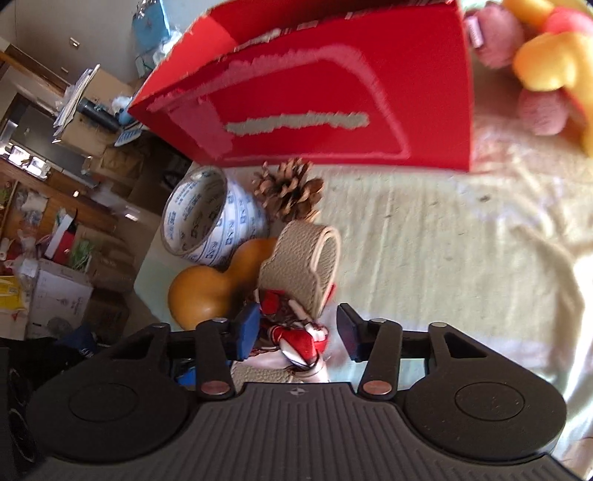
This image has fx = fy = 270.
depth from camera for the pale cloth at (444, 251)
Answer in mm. About 161mm.
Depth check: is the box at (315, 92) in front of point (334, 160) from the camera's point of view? yes
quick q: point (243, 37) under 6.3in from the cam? no
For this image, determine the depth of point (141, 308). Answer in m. It's 1.618m away.
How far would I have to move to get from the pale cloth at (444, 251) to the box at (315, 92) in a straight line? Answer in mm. 126mm
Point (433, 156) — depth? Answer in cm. Close to 16.2cm.
